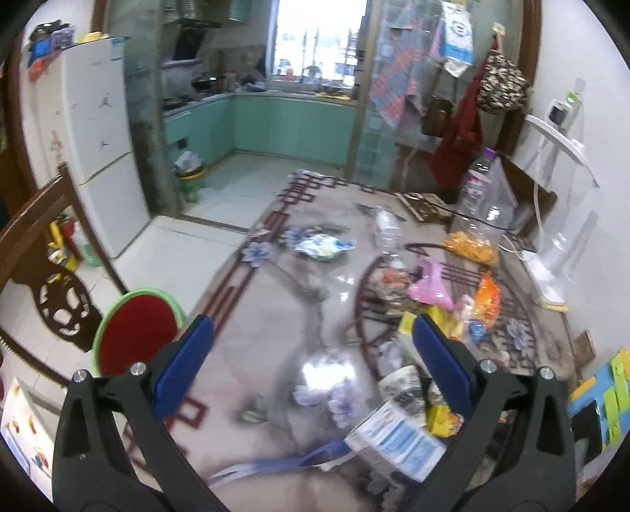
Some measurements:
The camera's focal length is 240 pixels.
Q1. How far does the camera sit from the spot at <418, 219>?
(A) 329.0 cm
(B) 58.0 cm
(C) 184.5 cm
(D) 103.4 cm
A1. B

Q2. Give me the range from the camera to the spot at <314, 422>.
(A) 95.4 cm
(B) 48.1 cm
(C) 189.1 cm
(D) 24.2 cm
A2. D

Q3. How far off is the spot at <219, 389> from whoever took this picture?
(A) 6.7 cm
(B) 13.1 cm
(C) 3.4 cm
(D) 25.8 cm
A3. D

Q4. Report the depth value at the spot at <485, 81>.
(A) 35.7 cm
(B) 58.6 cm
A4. B

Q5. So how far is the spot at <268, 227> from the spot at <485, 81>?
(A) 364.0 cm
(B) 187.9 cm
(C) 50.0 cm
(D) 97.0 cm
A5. D

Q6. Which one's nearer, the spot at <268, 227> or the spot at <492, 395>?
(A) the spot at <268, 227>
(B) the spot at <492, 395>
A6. B

